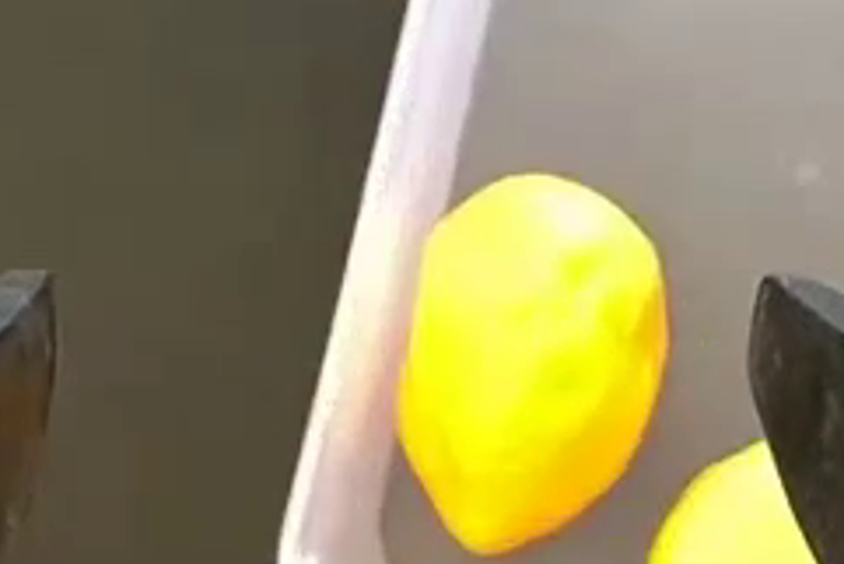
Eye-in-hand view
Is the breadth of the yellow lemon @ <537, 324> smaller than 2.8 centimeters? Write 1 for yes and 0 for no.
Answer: 0
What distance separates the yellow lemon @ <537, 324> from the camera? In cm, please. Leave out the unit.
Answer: 22.4
